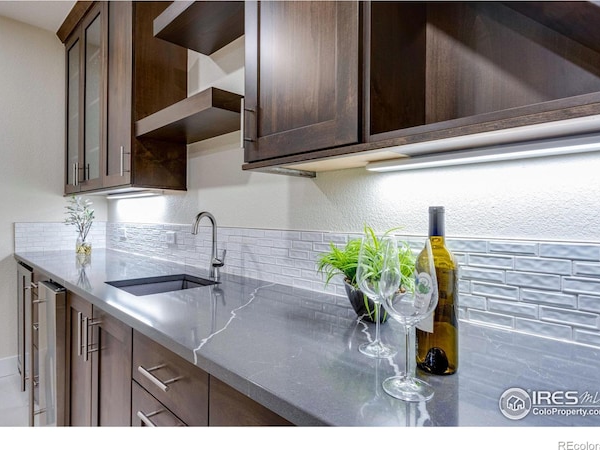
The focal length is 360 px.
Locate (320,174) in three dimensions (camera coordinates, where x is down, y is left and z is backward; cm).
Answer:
(-21, -8, -147)

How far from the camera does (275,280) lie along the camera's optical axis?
5.34ft

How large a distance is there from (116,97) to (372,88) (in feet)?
6.17

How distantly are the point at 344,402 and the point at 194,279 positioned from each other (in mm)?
1391

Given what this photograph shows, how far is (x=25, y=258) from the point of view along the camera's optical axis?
2.50 m

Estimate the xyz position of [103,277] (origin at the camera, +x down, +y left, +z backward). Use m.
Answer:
(0.26, 0.97, -1.78)

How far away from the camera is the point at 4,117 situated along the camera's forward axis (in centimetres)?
286

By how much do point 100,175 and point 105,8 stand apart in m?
1.09

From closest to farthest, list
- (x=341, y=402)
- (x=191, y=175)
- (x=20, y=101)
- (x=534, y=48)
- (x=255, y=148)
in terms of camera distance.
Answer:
(x=341, y=402) → (x=534, y=48) → (x=255, y=148) → (x=191, y=175) → (x=20, y=101)

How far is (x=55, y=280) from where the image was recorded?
1850 mm

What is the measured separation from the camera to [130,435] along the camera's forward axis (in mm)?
724

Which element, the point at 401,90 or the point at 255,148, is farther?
the point at 255,148

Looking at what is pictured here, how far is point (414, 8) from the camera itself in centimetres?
111

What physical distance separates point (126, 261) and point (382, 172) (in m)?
1.90

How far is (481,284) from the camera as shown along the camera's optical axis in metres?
1.01

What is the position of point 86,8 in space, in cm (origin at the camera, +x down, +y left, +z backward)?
(-155, 153, -259)

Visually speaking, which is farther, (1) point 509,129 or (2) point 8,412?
(2) point 8,412

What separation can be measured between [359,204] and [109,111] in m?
1.85

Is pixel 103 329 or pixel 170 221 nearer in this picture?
pixel 103 329

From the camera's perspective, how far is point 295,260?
60.9 inches

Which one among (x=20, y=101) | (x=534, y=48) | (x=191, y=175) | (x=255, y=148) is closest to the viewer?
(x=534, y=48)

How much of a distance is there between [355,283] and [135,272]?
4.53 feet

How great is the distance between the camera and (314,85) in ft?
3.49
